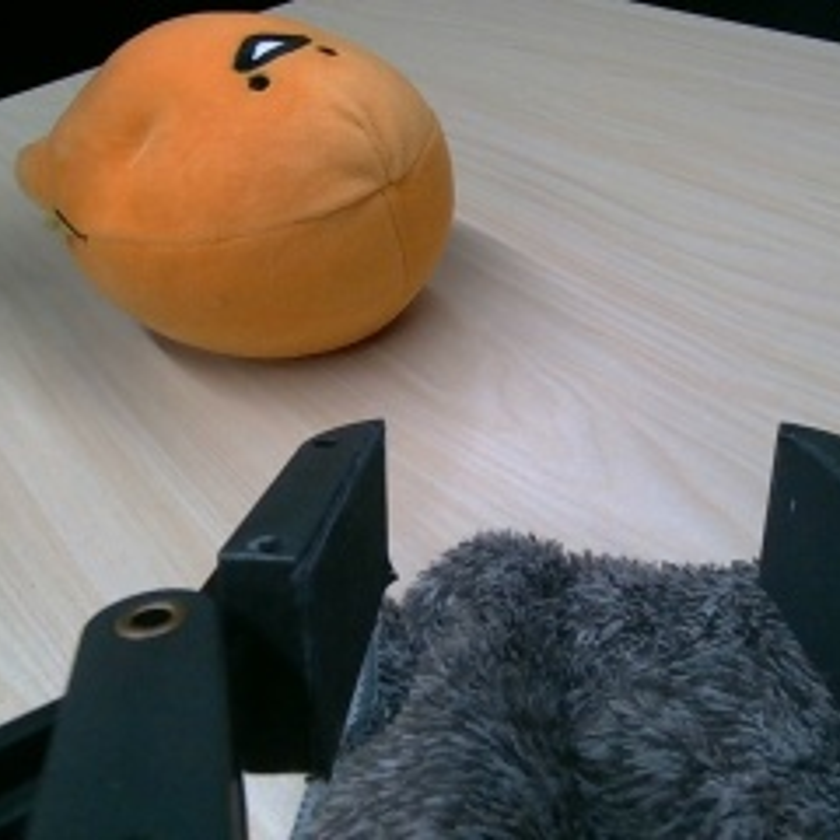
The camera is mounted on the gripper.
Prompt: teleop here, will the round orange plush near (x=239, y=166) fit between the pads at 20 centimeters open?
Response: Yes.

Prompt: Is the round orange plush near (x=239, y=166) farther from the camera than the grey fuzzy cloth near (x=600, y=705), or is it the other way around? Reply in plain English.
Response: For the round orange plush near (x=239, y=166) versus the grey fuzzy cloth near (x=600, y=705), the deeper object is the round orange plush.

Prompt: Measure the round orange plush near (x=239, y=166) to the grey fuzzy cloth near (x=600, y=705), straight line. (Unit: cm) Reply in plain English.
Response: The distance separating the round orange plush near (x=239, y=166) and the grey fuzzy cloth near (x=600, y=705) is roughly 17.5 centimeters.

